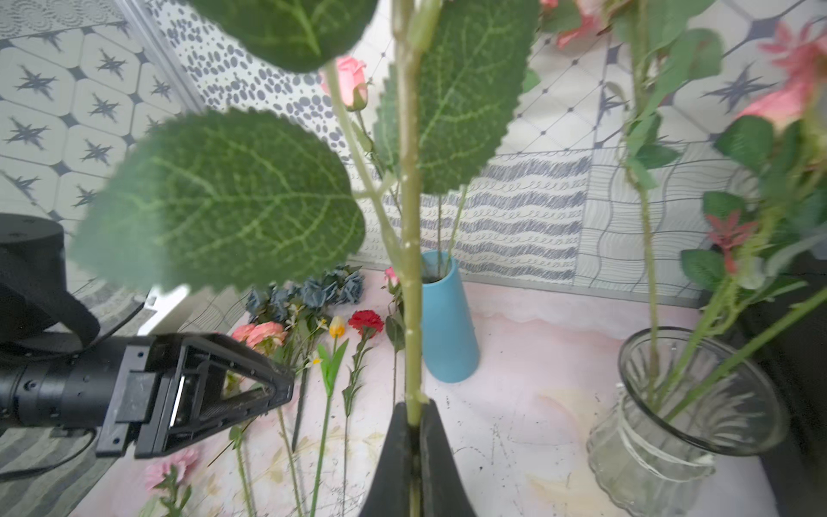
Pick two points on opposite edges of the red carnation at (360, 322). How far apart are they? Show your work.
Actual size: about 6.9 cm
Edges: (349, 324), (382, 320)
Apparent size = sqrt((382 - 349)^2 + (324 - 320)^2) = 33 px
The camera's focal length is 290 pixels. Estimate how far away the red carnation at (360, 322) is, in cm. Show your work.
Depth = focal length * actual size / apparent size = 290 * 6.9 / 33 = 60.6 cm
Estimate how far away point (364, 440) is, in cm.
46.5
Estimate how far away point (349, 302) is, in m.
0.69
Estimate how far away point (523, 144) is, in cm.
46.7
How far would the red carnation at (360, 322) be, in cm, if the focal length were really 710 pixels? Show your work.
Depth = focal length * actual size / apparent size = 710 * 6.9 / 33 = 148.5 cm
